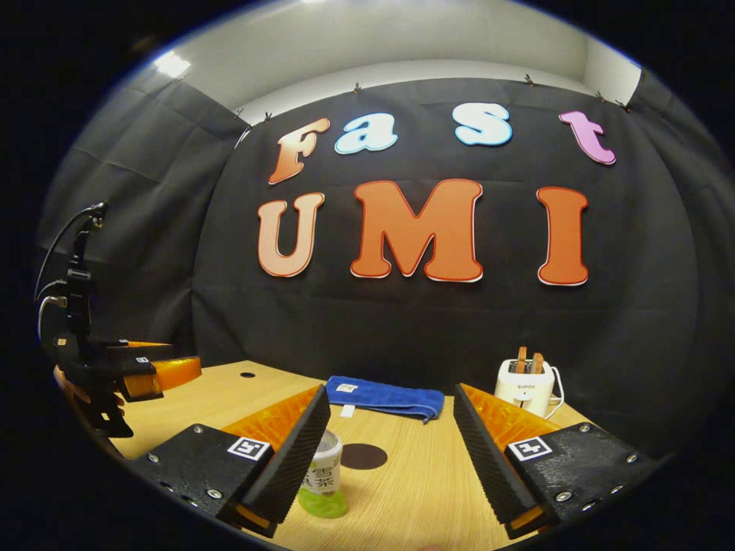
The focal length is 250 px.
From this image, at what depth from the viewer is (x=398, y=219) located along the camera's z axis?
59.9 centimetres

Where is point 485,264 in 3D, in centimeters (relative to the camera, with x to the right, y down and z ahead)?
(26.8, -3.0, 51.4)

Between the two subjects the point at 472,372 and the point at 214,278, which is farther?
the point at 214,278

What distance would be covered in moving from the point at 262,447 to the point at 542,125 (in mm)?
901

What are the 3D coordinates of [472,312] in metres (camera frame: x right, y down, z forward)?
(0.238, 0.097, 0.519)

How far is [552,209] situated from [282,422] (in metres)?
0.655

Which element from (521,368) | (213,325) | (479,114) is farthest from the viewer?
(213,325)

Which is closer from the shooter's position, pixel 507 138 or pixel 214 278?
pixel 507 138

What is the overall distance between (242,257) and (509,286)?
2.716ft

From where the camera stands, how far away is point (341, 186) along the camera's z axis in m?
0.683

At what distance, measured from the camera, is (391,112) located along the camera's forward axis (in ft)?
2.215

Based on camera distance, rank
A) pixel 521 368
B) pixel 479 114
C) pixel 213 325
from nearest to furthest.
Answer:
pixel 521 368, pixel 479 114, pixel 213 325

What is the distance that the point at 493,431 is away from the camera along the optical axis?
0.250 feet

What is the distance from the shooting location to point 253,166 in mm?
855

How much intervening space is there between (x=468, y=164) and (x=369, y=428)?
2.479 ft

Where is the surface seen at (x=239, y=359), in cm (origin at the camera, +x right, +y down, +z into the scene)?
(-47.6, 33.9, 76.0)

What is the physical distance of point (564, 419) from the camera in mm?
308

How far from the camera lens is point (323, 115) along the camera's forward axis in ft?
2.553

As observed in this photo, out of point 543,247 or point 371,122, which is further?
point 371,122

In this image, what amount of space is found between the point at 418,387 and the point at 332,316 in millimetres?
311

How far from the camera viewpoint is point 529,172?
1.567 feet

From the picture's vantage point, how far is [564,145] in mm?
429

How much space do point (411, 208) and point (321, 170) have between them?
0.352 m
